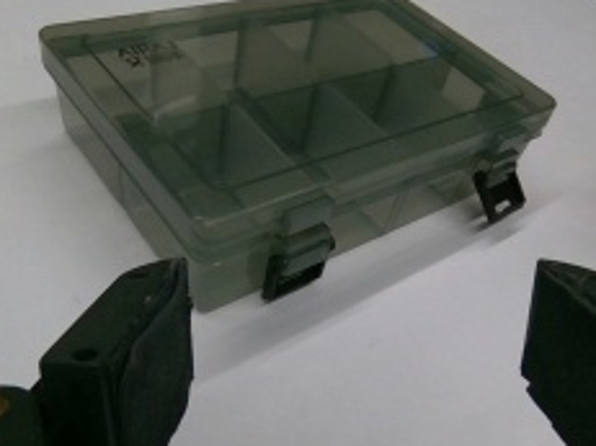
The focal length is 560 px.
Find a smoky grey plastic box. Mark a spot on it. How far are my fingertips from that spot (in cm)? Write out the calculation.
Where the fingertips would meet: pixel (375, 309), depth ≈ 11.2 cm
Smoky grey plastic box: pixel (285, 122), depth ≈ 25.6 cm
Forward = object depth − fingertip depth = 25.6 − 11.2 = 14.4 cm
Right of the fingertips ≈ -2.8 cm
Down from the fingertips ≈ -8.3 cm
Straight-line distance = √(forward² + right² + down²) = √(14.4² + (-2.8)² + (-8.3)²) = 16.9 cm
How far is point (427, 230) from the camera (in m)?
0.268
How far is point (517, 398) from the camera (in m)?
0.218
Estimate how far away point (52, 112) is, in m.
0.267
